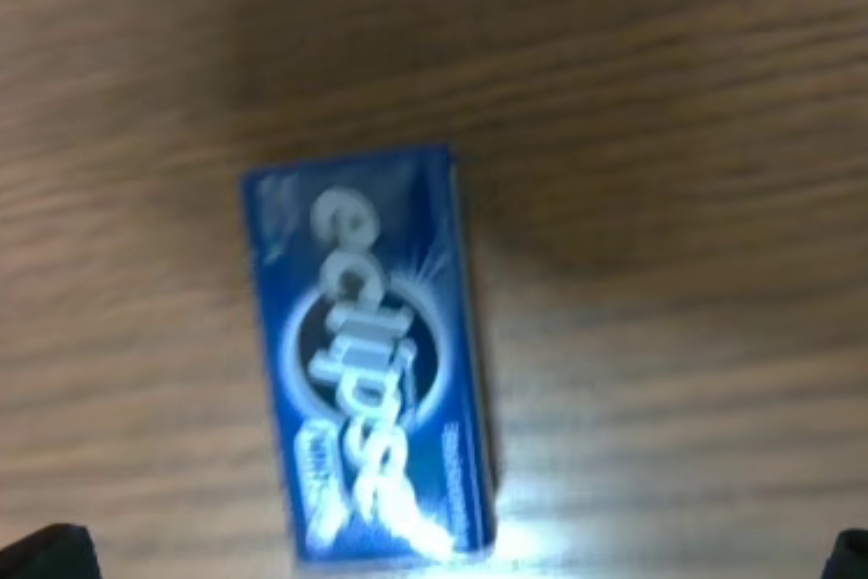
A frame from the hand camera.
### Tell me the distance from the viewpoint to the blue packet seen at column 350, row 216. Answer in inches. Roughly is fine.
It's about 5 in away.

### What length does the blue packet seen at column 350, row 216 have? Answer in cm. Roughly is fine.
That's around 7 cm.

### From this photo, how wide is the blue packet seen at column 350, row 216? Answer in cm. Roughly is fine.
The blue packet seen at column 350, row 216: about 4 cm.

